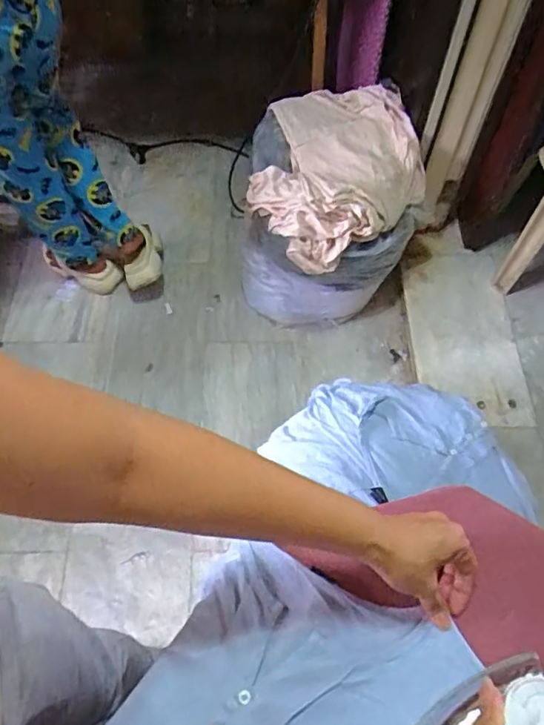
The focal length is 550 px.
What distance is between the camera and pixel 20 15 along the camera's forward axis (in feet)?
3.358

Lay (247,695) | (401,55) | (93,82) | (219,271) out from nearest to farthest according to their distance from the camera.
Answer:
(247,695), (401,55), (219,271), (93,82)

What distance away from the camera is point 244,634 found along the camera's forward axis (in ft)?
1.633

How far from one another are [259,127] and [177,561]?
1.135 meters

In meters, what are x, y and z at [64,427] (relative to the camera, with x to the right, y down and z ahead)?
(-0.110, 0.034, 0.293)

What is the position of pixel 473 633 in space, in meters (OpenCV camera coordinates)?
(0.181, 0.243, 0.497)

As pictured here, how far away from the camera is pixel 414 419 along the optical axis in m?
0.889

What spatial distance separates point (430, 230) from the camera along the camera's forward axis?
1.836 m

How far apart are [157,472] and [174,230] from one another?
1.533 meters

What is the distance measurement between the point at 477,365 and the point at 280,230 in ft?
2.211

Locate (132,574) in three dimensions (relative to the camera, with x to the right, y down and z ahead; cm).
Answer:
(-32.5, 49.2, 128.7)

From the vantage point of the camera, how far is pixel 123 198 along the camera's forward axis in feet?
6.087

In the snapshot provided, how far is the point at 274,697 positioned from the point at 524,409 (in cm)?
124.4

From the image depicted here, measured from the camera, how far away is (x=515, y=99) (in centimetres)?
143.6

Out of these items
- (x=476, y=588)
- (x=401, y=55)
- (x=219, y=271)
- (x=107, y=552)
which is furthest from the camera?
(x=219, y=271)

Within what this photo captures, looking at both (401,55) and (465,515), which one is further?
(401,55)

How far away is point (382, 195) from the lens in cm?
143.8

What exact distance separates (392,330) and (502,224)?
533 millimetres

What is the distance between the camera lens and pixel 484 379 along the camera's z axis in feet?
5.036

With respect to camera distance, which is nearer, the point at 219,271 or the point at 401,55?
the point at 401,55

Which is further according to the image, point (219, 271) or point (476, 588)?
point (219, 271)

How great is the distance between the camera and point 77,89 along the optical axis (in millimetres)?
2417

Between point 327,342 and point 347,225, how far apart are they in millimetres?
381
